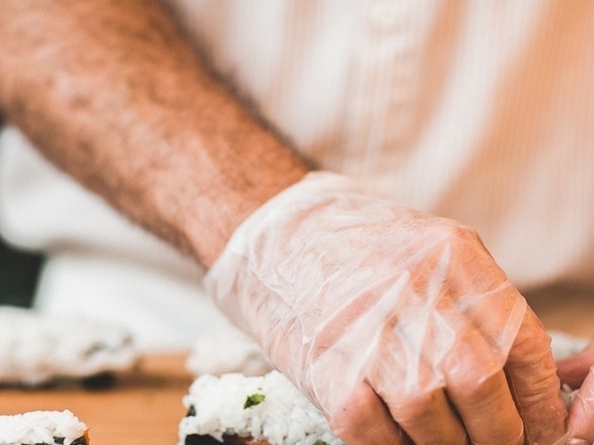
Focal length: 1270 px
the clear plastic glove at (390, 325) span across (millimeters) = 98
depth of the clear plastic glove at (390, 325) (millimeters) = 526
